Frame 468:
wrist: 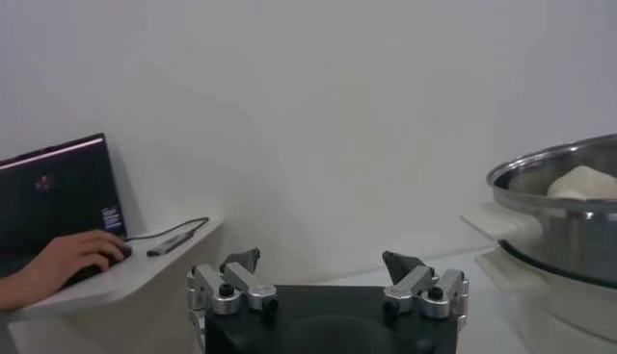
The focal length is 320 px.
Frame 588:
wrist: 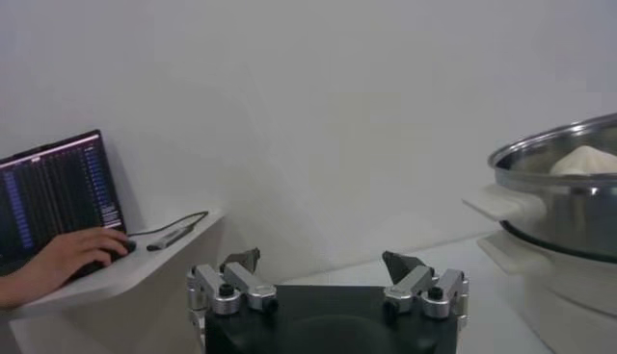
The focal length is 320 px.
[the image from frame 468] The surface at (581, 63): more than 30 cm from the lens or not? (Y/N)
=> Y.
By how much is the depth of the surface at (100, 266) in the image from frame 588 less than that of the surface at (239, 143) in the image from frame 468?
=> 19.7 cm.
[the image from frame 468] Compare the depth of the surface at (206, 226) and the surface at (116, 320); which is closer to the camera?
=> The surface at (206, 226).
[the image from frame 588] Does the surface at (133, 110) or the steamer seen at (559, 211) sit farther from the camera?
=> The surface at (133, 110).
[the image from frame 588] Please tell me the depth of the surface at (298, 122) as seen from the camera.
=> About 68.1 cm.
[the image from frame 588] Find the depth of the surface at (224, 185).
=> About 72.7 cm.
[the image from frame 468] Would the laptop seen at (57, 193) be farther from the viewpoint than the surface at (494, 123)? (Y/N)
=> Y.
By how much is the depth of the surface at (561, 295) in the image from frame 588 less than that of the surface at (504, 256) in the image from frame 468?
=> 5.0 cm.
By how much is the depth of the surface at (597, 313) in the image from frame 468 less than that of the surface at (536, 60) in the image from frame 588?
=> 33.1 cm.
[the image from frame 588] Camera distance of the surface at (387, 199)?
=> About 68.4 cm.
